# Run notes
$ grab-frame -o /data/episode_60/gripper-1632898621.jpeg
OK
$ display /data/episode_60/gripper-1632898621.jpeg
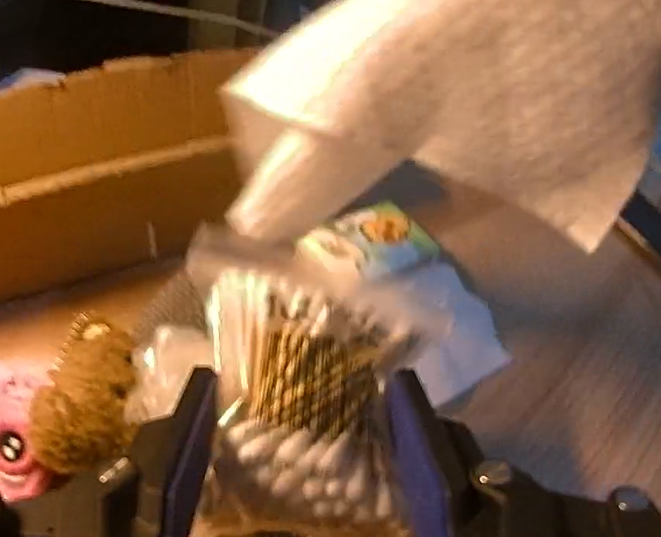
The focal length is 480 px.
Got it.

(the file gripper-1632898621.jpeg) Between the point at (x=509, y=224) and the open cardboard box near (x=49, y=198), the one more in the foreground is the open cardboard box near (x=49, y=198).
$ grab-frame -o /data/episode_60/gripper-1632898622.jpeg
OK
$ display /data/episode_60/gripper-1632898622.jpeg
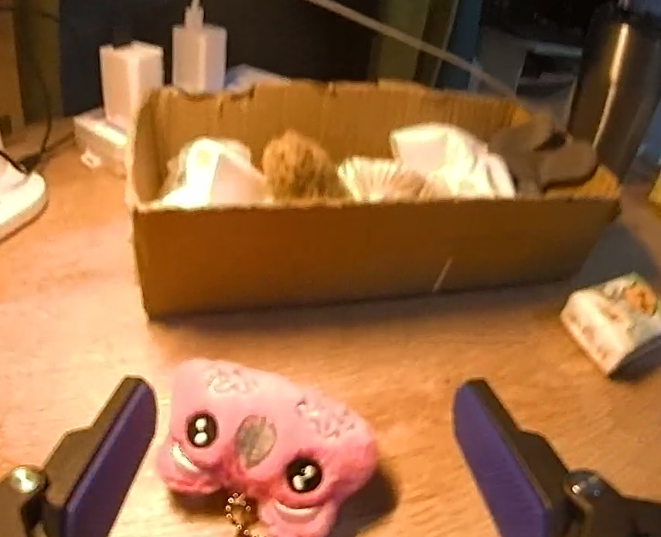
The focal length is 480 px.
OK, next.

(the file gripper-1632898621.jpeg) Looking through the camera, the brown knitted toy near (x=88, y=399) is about 14 cm away.
